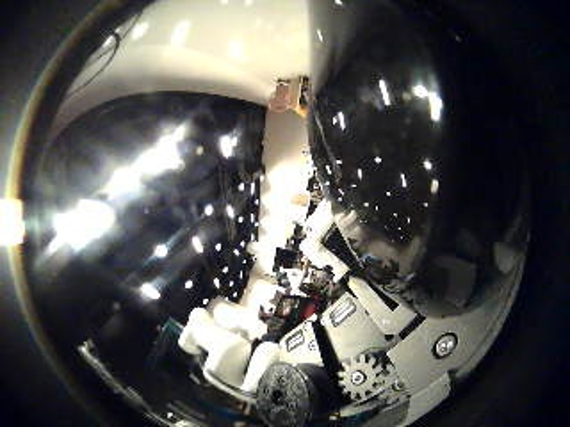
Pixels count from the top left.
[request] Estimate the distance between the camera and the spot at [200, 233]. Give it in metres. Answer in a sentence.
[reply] In camera coordinates, the spot at [200, 233] has a depth of 3.71 m.
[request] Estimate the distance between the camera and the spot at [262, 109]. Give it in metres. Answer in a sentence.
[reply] In camera coordinates, the spot at [262, 109] has a depth of 4.41 m.
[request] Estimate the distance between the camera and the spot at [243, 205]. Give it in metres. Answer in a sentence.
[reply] In camera coordinates, the spot at [243, 205] has a depth of 5.48 m.
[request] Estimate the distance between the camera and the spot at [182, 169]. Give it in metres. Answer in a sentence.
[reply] In camera coordinates, the spot at [182, 169] has a depth of 2.63 m.
